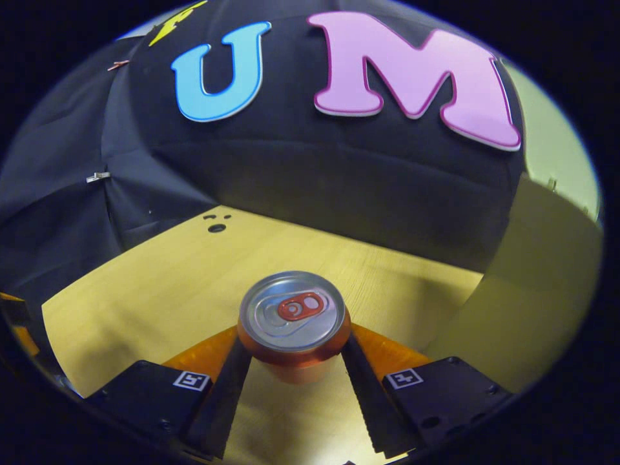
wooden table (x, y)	(152, 290)
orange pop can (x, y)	(294, 323)
